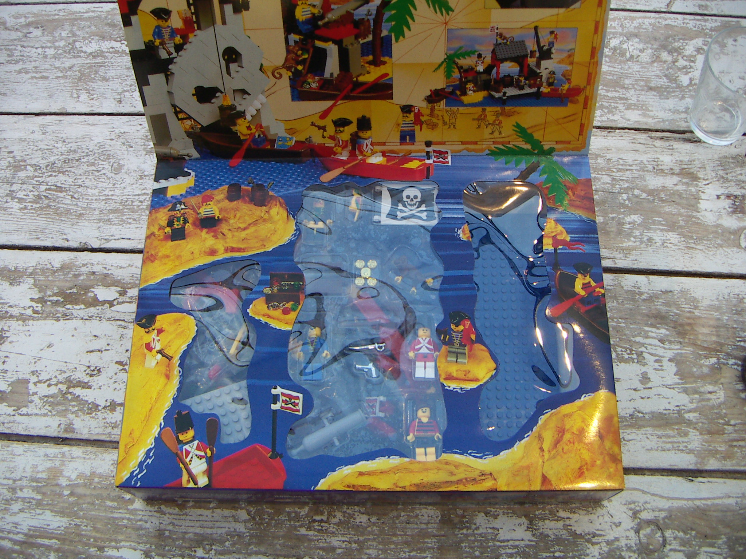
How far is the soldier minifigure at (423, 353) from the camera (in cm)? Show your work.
Edge pixels: (423, 326), (423, 379)
True span ≈ 4.4 cm
Apparent span = 379 - 326 = 53 px
Focal length ≈ 780 px
Depth = focal length × true span / apparent span = 780 × 4.4 / 53 = 64.8 cm
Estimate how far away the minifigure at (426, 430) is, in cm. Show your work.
Edge pixels: (417, 409), (435, 460)
True span ≈ 4.3 cm
Apparent span = √((435 - 417)² + (460 - 409)²) = 54 px
Depth = focal length × true span / apparent span = 780 × 4.3 / 54 = 62.1 cm
